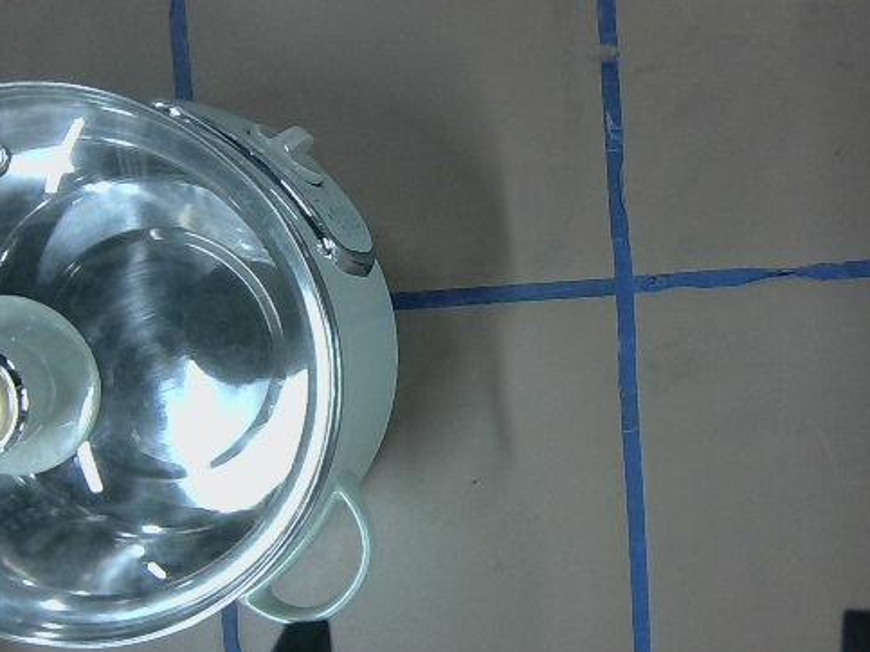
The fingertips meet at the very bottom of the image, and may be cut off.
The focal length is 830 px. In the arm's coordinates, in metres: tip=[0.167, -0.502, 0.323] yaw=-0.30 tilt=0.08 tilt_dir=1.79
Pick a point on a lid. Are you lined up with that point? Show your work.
Lid: at (175, 388)
Spot straight below the gripper: (564, 419)
Offset right in the picture: about -0.199 m
Offset up in the picture: about 0.026 m
Picture right, in the arm's axes = (cos(yaw), sin(yaw)) = (cos(-0.30), sin(-0.30)) = (0.955, -0.296)
Picture up, in the arm's axes = (-sin(yaw), cos(yaw)) = (0.296, 0.955)
Move = offset right * picture right + offset up * picture up = -0.199 * (0.955, -0.296) + 0.026 * (0.296, 0.955) = (-0.182, 0.084) m
Goal = tip + move = (0.167, -0.502) + (-0.182, 0.084) = (-0.015, -0.418) m
Length of the move = sqrt((-0.182)^2 + 0.084^2) = 0.200 m
Lined up (within 0.02 m)? 0.200 >= 0.02, so no
